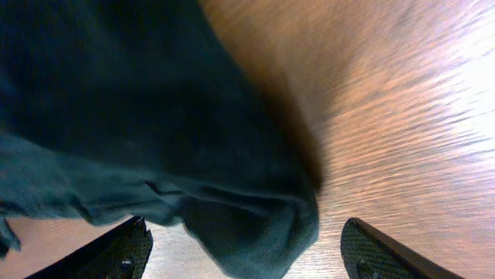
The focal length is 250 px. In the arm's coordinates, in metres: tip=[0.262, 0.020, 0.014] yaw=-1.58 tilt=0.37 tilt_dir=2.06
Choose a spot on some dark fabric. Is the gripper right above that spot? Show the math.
Dark fabric: pixel (140, 135)
Spot straight below the gripper: (259, 193)
Gap right in the image: about -0.058 m
Gap up in the image: about 0.018 m
Image right, in the arm's axes = (cos(yaw), sin(yaw)) = (cos(-1.58), sin(-1.58)) = (-0.009, -1.000)
Image up, in the arm's axes = (-sin(yaw), cos(yaw)) = (1.000, -0.009)
Move = gap right * image right + gap up * image up = -0.058 * (-0.009, -1.000) + 0.018 * (1.000, -0.009) = (0.019, 0.058) m
Goal = tip + move = (0.262, 0.020) + (0.019, 0.058) = (0.281, 0.078) m
Length of the move = sqrt(0.019^2 + 0.058^2) = 0.061 m
Lined up (within 0.02 m)? 0.061 >= 0.02, so no
